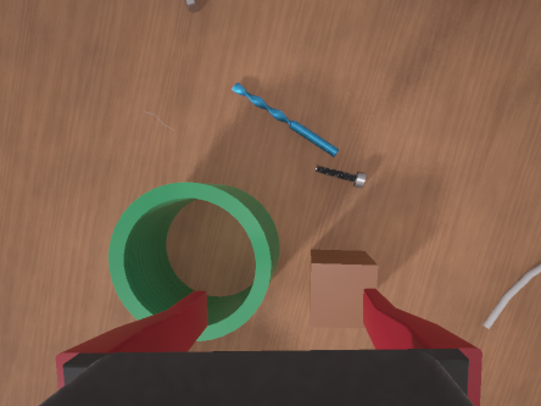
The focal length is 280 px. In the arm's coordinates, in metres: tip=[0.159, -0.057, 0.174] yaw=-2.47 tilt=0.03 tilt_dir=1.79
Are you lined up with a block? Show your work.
Block: pixel (339, 287)
Spot straight below the gripper: (293, 264)
Gap right in the image: about 0.030 m
Gap up in the image: about -0.003 m
Image right, in the arm's axes = (cos(yaw), sin(yaw)) = (cos(-2.47), sin(-2.47)) = (-0.783, -0.622)
Image up, in the arm's axes = (-sin(yaw), cos(yaw)) = (0.622, -0.783)
Move = gap right * image right + gap up * image up = 0.030 * (-0.783, -0.622) + (-0.003) * (0.622, -0.783) = (-0.025, -0.016) m
Goal = tip + move = (0.159, -0.057) + (-0.025, -0.016) = (0.134, -0.073) m
Length of the move = sqrt((-0.025)^2 + (-0.016)^2) = 0.030 m
Lined up (within 0.02 m)? 0.030 >= 0.02, so no
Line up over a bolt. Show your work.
Bolt: pixel (345, 176)
Spot straight below the gripper: (293, 264)
Gap right in the image: about 0.037 m
Gap up in the image: about 0.064 m
Image right, in the arm's axes = (cos(yaw), sin(yaw)) = (cos(-2.47), sin(-2.47)) = (-0.783, -0.622)
Image up, in the arm's axes = (-sin(yaw), cos(yaw)) = (0.622, -0.783)
Move = gap right * image right + gap up * image up = 0.037 * (-0.783, -0.622) + 0.064 * (0.622, -0.783) = (0.011, -0.073) m
Goal = tip + move = (0.159, -0.057) + (0.011, -0.073) = (0.170, -0.130) m
Length of the move = sqrt(0.011^2 + (-0.073)^2) = 0.074 m
Lined up before moving (within 0.02 m)? 0.074 >= 0.02, so no
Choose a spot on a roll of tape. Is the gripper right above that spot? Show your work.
Roll of tape: pixel (151, 265)
Spot straight below the gripper: (293, 264)
Gap right in the image: about -0.095 m
Gap up in the image: about 0.006 m
Image right, in the arm's axes = (cos(yaw), sin(yaw)) = (cos(-2.47), sin(-2.47)) = (-0.783, -0.622)
Image up, in the arm's axes = (-sin(yaw), cos(yaw)) = (0.622, -0.783)
Move = gap right * image right + gap up * image up = -0.095 * (-0.783, -0.622) + 0.006 * (0.622, -0.783) = (0.078, 0.054) m
Goal = tip + move = (0.159, -0.057) + (0.078, 0.054) = (0.237, -0.003) m
Length of the move = sqrt(0.078^2 + 0.054^2) = 0.095 m
Lined up (within 0.02 m)? 0.095 >= 0.02, so no
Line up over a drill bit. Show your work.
Drill bit: pixel (285, 120)
Spot straight below the gripper: (293, 264)
Gap right in the image: about -0.004 m
Gap up in the image: about 0.103 m
Image right, in the arm's axes = (cos(yaw), sin(yaw)) = (cos(-2.47), sin(-2.47)) = (-0.783, -0.622)
Image up, in the arm's axes = (-sin(yaw), cos(yaw)) = (0.622, -0.783)
Move = gap right * image right + gap up * image up = -0.004 * (-0.783, -0.622) + 0.103 * (0.622, -0.783) = (0.067, -0.078) m
Goal = tip + move = (0.159, -0.057) + (0.067, -0.078) = (0.226, -0.135) m
Length of the move = sqrt(0.067^2 + (-0.078)^2) = 0.103 m
Lined up before moving (within 0.02 m)? 0.103 >= 0.02, so no
